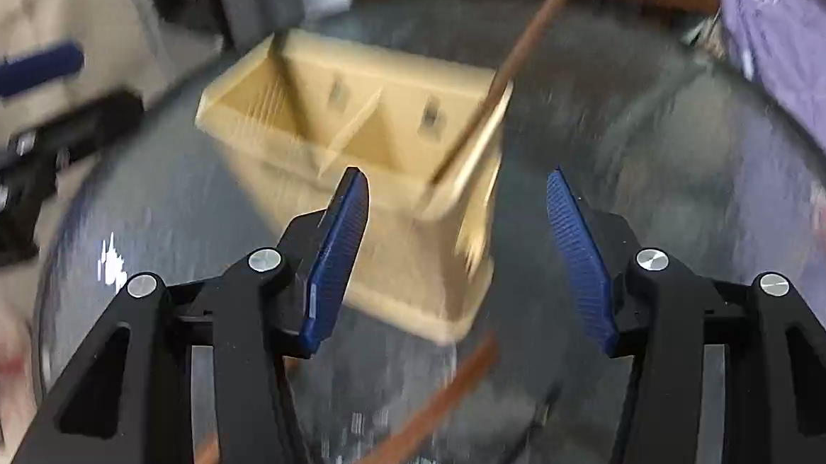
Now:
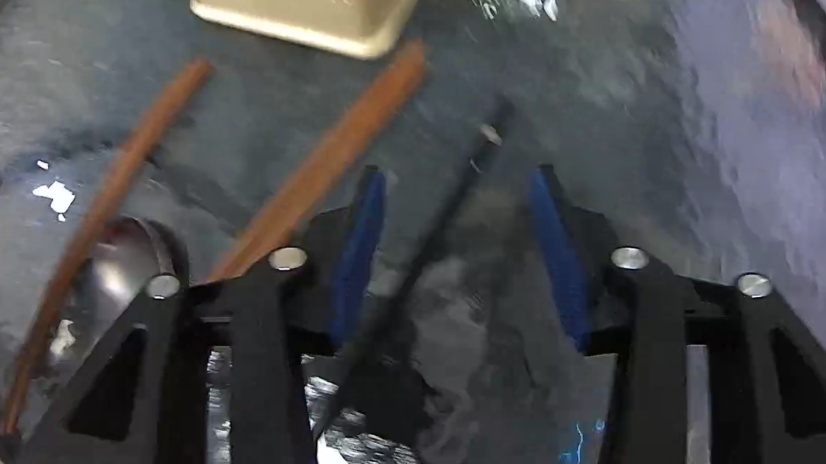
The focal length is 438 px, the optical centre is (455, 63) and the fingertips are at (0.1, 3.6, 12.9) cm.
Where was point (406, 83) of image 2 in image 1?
[479, 368]
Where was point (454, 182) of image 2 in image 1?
[511, 447]
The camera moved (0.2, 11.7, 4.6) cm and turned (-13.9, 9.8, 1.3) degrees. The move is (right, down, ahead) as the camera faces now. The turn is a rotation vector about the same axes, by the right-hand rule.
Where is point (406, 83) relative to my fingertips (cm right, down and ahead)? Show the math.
Same point in image 1: (479, 368)
Lens distortion: too large to triangulate
Depth ≈ 20.5 cm
Right of the camera = (x - centre x) · depth / focal length = (406 - 455) · 20.5 / 438 = -2.3 cm
Down from the camera = (y - centre y) · depth / focal length = (83 - 63) · 20.5 / 438 = 0.9 cm
Offset = (right, down, depth) - fingertips = (-2.3, 0.9, 20.5) - (0.1, 3.6, 12.9) = (-2.4, -2.7, 7.6) cm
Would the fingertips close on that exact spot? no
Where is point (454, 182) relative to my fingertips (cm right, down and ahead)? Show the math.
Same point in image 1: (511, 447)
Lens distortion: too large to triangulate
Depth ≈ 17.9 cm
Right of the camera = (x - centre x) · depth / focal length = (454 - 455) · 17.9 / 438 = 0.0 cm
Down from the camera = (y - centre y) · depth / focal length = (182 - 63) · 17.9 / 438 = 4.9 cm
Offset = (right, down, depth) - fingertips = (0.0, 4.9, 17.9) - (0.1, 3.6, 12.9) = (-0.1, 1.3, 5.0) cm
Would the fingertips close on that exact spot? no
